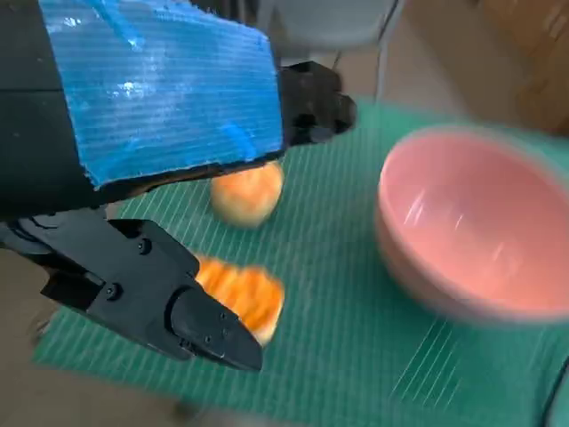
### Check which of the point at (286, 363) and the bowl at (476, 235) is farther from the camera. Tell me briefly.
I think the bowl at (476, 235).

### closest to cam between the long bread at (241, 298) and the bun at (246, 195)? Tell me briefly.
That would be the long bread.

### Quick sanity check: the point at (218, 201) more than 60 centimetres out from the camera?
No.

### What is the distance between the camera and the point at (359, 88)? Tell me briefly.
I'd say 163 centimetres.

